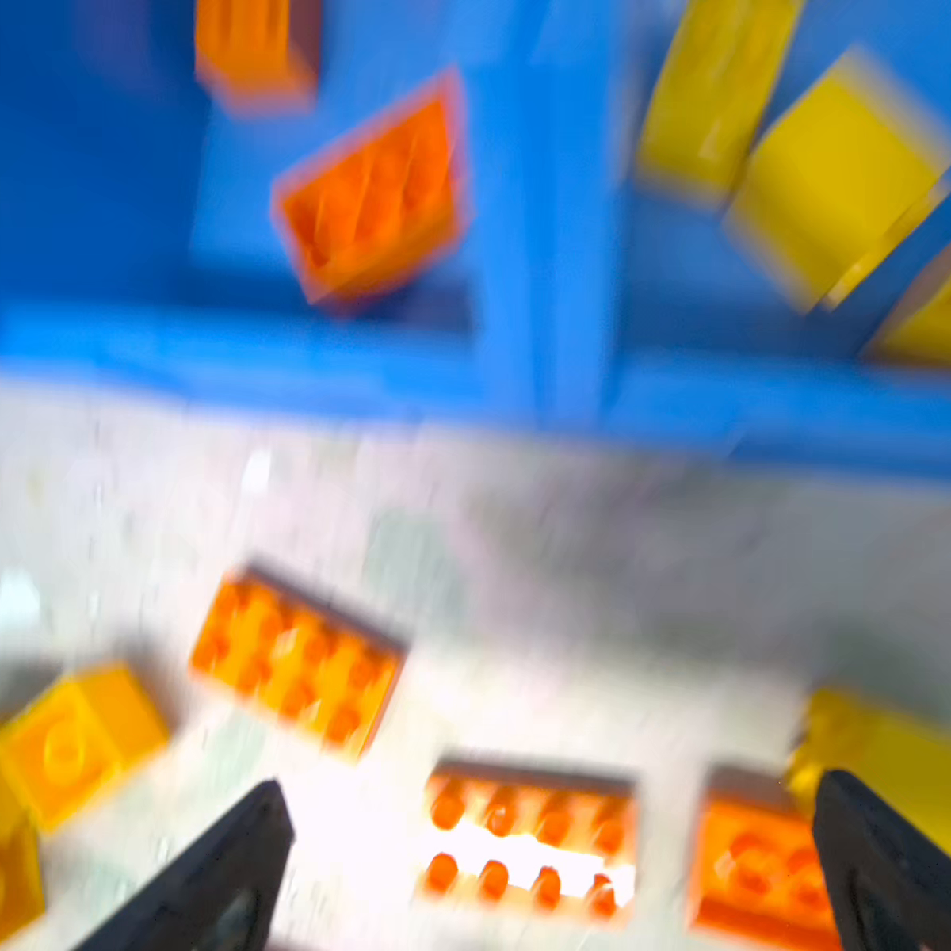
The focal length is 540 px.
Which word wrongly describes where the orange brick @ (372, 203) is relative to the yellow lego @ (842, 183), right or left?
Right

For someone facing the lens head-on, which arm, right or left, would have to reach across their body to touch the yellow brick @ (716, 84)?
Right

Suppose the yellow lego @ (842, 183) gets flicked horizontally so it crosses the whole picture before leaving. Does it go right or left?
Left

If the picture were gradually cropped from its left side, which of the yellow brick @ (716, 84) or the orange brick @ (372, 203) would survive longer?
The yellow brick

